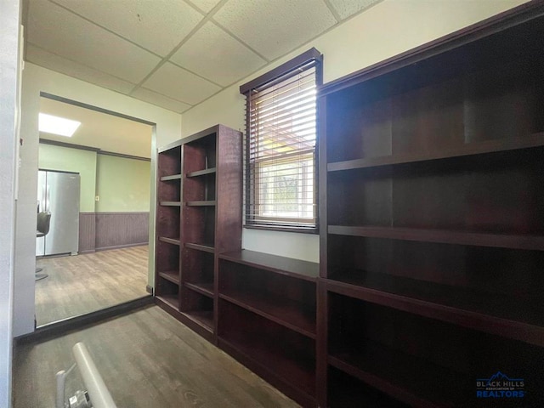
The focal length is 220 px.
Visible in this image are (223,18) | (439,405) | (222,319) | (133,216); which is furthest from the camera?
(133,216)

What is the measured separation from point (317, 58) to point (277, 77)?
38cm

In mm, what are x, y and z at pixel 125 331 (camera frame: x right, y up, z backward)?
(-1393, -1207, -2107)

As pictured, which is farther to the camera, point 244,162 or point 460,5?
point 244,162

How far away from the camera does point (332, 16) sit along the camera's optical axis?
1.50 metres

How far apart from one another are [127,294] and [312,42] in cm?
341

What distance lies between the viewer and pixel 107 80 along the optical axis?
2.26 metres

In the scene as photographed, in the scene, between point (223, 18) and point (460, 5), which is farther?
point (223, 18)

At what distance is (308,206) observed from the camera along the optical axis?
1689 millimetres

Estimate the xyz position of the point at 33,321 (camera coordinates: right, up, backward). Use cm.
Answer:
(-211, -104, -197)

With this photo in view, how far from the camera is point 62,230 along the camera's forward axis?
488 centimetres

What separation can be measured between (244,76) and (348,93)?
1.36 meters

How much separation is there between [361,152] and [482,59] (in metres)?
0.63

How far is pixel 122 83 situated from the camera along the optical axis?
91.4 inches

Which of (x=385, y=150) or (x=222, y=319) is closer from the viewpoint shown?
(x=385, y=150)

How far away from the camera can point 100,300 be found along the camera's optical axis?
2.63 meters

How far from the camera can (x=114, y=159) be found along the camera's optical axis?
19.4 ft

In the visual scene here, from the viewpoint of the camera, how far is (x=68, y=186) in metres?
4.93

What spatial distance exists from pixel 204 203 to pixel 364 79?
5.23 ft

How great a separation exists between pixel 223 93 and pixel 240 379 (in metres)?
2.60

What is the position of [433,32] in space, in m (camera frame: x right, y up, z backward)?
(0.90, 0.95, -1.23)

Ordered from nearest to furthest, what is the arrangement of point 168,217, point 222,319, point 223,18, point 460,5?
1. point 460,5
2. point 223,18
3. point 222,319
4. point 168,217

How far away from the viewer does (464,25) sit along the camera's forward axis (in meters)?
1.14
